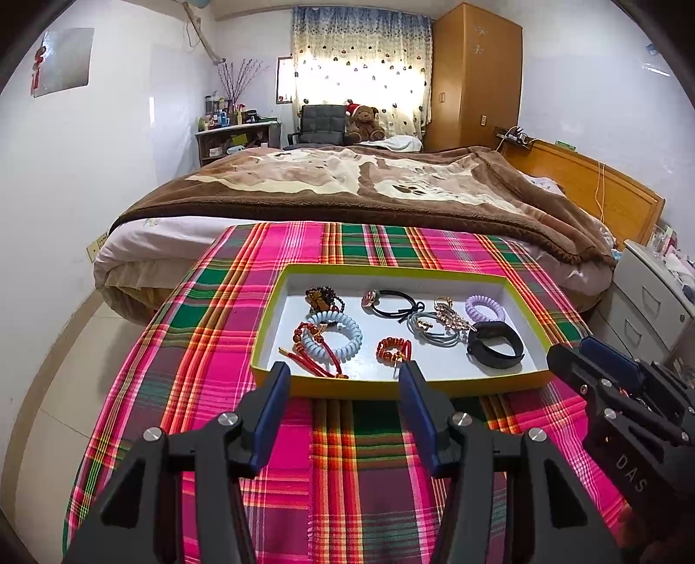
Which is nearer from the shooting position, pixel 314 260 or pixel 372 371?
pixel 372 371

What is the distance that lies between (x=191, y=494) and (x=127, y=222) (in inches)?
29.09

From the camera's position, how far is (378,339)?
0.26 metres

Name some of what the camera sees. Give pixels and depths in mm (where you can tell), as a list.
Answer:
- pale blue coil bracelet (337,341)
- plaid cloth (339,469): 159 mm
- bed (348,182): 906 mm
- yellow-rimmed tray (267,330): 234 mm

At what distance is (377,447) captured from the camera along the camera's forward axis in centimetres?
17.3

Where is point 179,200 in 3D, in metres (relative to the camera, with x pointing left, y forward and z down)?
(0.440, 0.584, -0.263)

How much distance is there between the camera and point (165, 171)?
1.52 meters

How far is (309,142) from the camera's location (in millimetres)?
2166

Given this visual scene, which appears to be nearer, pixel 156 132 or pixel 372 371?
pixel 372 371

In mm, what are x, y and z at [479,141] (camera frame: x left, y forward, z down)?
(-1067, 1625, -1233)

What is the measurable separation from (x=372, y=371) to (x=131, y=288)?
27.69 inches

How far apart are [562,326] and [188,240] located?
0.72m

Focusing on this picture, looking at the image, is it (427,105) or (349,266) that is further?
(427,105)

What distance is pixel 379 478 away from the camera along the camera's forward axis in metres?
0.15

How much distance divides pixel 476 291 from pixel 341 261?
0.19 m

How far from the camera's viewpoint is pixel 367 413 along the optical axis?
0.646 ft

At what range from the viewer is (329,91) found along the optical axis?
2038 millimetres

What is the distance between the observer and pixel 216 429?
0.07 m
